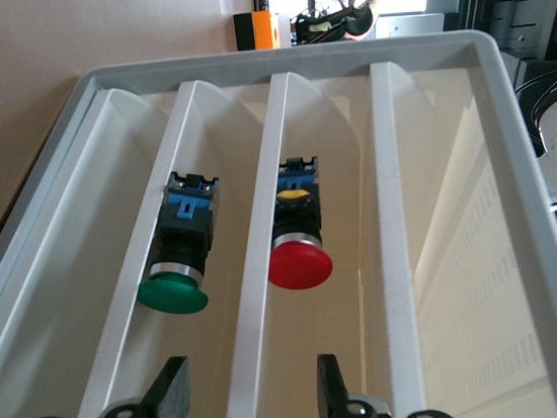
<question>How far into the scene is the spot at x=174, y=2, counting from the camera?</question>
<answer>approximately 17.9in</answer>
<question>which is nearer, the button at x=298, y=255 or the orange box at x=256, y=28</question>
<answer>the button</answer>
<question>Which is closer to where the photo was taken from, the spot at x=95, y=104 or the spot at x=34, y=336?</question>
<answer>the spot at x=34, y=336</answer>
<question>Camera-to-spot at x=231, y=68 range?</question>
<answer>approximately 10.9in</answer>
<question>Work out how far the spot at x=454, y=267 is from the camera's viewpoint.</question>
<answer>approximately 11.8in</answer>
<question>How far apart are the button at x=298, y=255 and the orange box at x=256, y=28 in real space, point to point?</question>
<answer>approximately 23.2in</answer>
<question>At what distance from the camera does the spot at x=353, y=384 appear?</question>
<answer>approximately 16.3in</answer>
